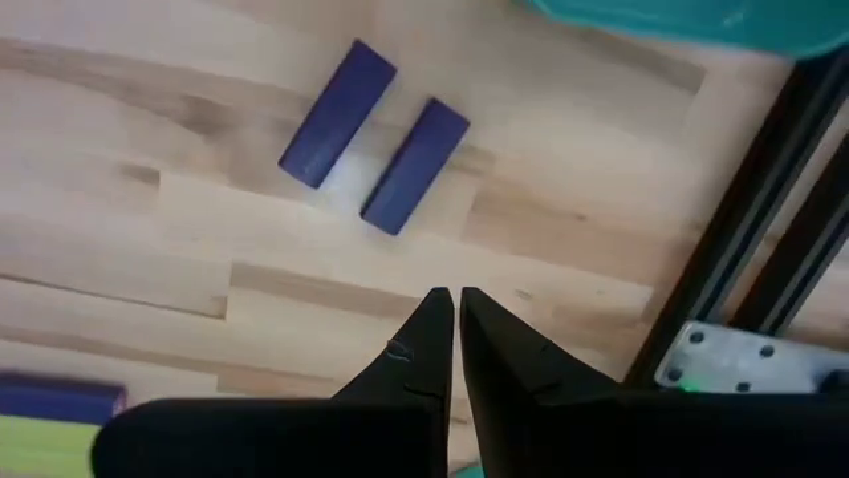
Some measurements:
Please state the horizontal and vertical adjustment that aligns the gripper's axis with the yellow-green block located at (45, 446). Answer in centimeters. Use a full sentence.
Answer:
The sideways and vertical offset from the gripper's axis to the yellow-green block located at (45, 446) is 25.9 centimetres to the left and 17.4 centimetres down.
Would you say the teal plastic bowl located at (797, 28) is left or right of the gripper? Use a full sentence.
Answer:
Compared with the jaws, the teal plastic bowl located at (797, 28) is off to the right.
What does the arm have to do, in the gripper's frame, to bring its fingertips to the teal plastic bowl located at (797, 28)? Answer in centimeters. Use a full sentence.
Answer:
The TCP reaches the teal plastic bowl located at (797, 28) after a tool-frame translation of 16.0 centimetres to the right, 7.6 centimetres up and 11.9 centimetres forward.
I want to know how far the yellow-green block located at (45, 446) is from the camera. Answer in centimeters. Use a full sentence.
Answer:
The z-distance from the camera to the yellow-green block located at (45, 446) is 28.3 centimetres.
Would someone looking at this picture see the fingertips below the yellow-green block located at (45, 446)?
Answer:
No.
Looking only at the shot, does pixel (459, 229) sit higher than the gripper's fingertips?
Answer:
Yes.
